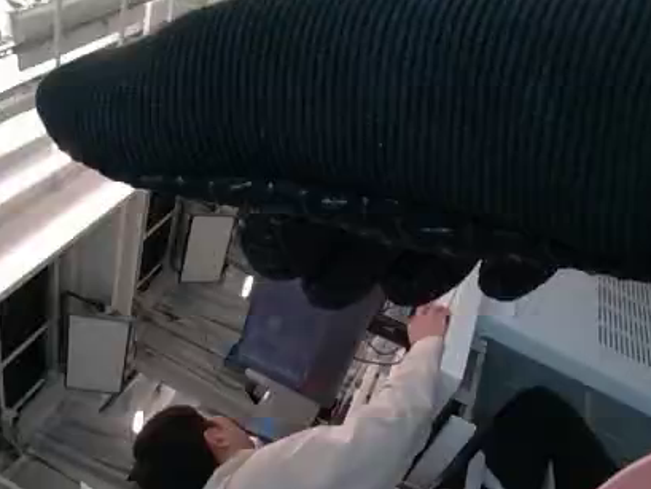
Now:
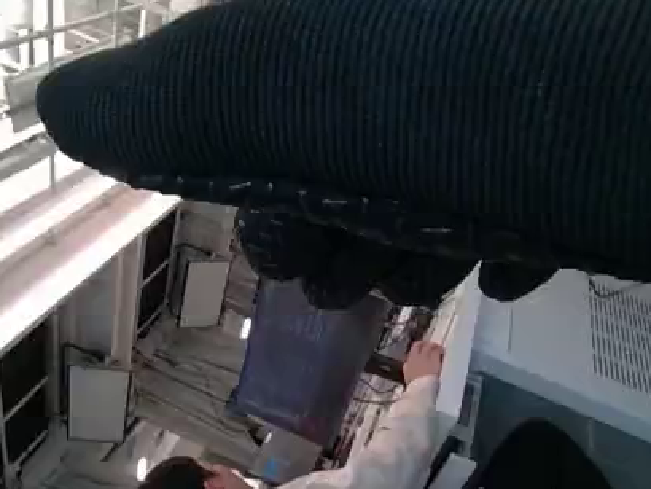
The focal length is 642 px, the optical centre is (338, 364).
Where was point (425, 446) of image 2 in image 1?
[427, 406]
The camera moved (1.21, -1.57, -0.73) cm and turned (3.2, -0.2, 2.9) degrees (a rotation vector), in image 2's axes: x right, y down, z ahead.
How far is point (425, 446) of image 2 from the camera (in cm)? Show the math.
Same point in image 1: (427, 406)
Lens distortion: small
Corrected for the turn = (427, 406) rotated by (-3.2, 0.2, -2.9) degrees = (433, 438)
Shift in x = 433 - 425 = 8 px, too small to triangulate
Depth ~ 100.3 cm
